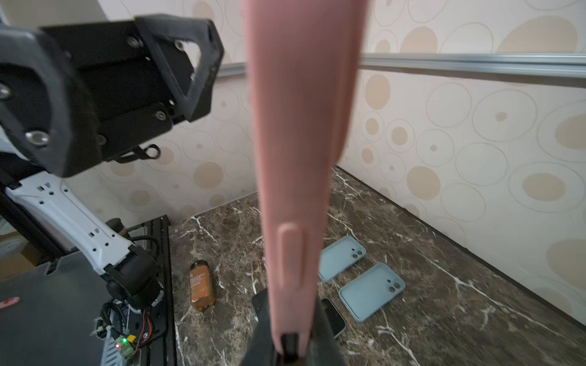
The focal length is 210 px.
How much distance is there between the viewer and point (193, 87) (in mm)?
133

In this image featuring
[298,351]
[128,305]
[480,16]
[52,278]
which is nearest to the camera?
[298,351]

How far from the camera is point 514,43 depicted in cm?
39.7

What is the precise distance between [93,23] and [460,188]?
2.403 ft

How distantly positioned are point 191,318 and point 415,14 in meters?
0.881

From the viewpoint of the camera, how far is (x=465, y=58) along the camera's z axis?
1.459 ft

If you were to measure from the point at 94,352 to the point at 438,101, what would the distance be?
95.5 cm

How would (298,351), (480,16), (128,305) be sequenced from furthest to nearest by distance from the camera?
(128,305) → (480,16) → (298,351)

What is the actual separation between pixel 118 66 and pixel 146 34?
0.027m

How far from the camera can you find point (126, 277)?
39.6cm

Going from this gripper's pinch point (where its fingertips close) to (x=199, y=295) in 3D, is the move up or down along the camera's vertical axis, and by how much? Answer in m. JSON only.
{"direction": "down", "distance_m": 0.188}

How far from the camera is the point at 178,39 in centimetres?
11.6

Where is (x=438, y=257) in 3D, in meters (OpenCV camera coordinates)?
(0.388, 0.190, 0.544)

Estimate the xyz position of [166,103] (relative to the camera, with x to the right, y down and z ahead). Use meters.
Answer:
(-0.094, -0.054, 0.152)

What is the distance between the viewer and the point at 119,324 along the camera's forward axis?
1.468 ft

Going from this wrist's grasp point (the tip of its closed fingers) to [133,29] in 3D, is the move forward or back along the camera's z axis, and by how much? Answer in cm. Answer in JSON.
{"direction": "forward", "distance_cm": 3.7}

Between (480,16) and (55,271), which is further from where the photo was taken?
(55,271)

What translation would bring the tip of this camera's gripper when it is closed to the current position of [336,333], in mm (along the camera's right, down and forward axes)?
(87, 235, 314)

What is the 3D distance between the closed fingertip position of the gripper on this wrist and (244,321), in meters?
0.434

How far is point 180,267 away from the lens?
0.563m

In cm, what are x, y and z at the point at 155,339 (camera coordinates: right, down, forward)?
(-28.7, 31.0, 42.6)

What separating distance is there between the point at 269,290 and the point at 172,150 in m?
0.739

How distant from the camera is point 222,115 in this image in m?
0.702

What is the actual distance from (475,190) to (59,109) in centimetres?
72.7

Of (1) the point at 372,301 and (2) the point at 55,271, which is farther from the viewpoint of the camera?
(2) the point at 55,271

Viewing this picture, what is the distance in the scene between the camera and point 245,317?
1.482 ft
